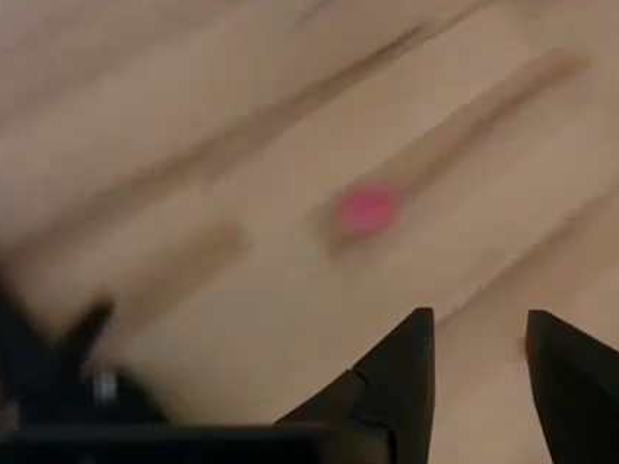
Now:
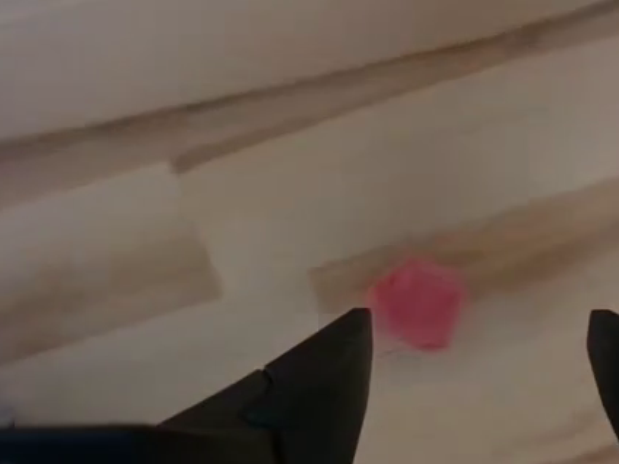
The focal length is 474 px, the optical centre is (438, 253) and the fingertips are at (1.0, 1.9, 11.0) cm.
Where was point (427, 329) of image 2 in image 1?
[376, 214]
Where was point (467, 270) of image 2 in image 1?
[392, 175]
